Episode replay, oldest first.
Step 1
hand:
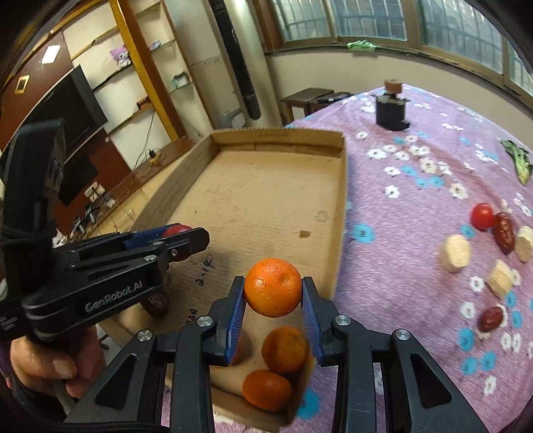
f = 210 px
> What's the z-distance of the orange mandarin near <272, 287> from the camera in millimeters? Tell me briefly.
103 millimeters, roughly.
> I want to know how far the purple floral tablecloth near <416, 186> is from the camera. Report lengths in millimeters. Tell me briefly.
202 millimeters or so.
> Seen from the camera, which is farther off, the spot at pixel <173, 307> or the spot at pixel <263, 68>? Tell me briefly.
The spot at pixel <263, 68>, by depth.
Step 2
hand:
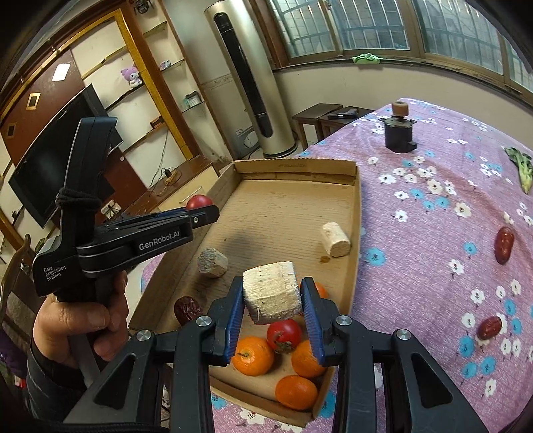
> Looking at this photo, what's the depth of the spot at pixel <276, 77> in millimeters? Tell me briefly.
It's roughly 1663 millimeters from the lens.
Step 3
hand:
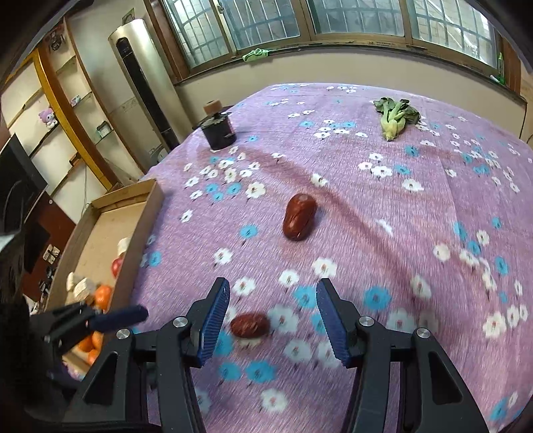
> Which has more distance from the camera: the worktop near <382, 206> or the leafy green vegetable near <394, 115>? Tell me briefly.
I think the leafy green vegetable.
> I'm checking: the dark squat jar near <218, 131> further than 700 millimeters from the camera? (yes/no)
No.
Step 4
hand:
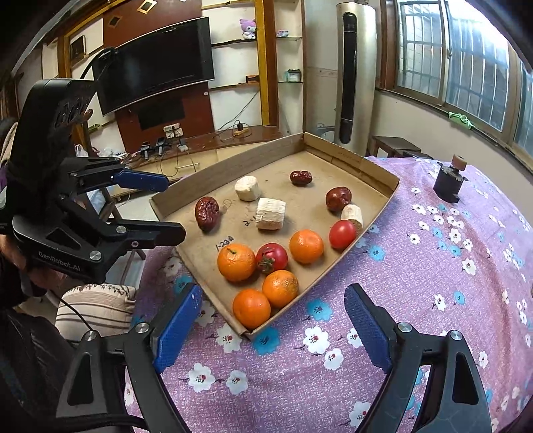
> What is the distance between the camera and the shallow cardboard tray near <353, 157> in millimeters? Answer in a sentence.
The camera is 314 millimeters from the shallow cardboard tray near <353, 157>.
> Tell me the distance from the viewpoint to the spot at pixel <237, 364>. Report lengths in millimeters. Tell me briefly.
The spot at pixel <237, 364> sits about 139 millimeters away.
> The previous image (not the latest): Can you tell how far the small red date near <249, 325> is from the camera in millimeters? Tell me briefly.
Approximately 142 millimeters.
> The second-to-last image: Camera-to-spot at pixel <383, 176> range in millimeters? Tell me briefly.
About 217 millimeters from the camera.
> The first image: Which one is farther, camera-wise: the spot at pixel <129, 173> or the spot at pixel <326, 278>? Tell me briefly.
The spot at pixel <129, 173>, it's more distant.
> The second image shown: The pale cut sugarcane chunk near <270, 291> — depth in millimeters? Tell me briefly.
I'd say 107 millimeters.
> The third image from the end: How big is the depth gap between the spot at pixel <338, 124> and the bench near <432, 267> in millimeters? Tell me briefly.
Roughly 991 millimeters farther from the camera.
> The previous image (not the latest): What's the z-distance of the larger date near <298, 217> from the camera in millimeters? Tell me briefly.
Somewhere near 185 millimeters.
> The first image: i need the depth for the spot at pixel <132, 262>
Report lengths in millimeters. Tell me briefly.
Roughly 86 millimeters.
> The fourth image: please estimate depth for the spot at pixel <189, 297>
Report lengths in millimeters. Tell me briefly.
It's 95 millimeters away.
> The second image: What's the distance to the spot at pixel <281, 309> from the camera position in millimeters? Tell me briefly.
106 millimeters.
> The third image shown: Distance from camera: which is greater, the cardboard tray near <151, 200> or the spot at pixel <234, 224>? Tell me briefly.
I'd go with the cardboard tray near <151, 200>.
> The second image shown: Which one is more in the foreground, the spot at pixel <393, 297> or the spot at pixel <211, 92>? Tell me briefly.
The spot at pixel <393, 297>, I think.
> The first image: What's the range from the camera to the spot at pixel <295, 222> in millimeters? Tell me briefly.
Close to 204 millimeters.
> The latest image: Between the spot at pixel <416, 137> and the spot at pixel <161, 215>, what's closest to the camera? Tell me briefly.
The spot at pixel <161, 215> is nearer the lens.
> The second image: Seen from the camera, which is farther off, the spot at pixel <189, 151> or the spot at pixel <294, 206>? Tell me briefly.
It's the spot at pixel <189, 151>.
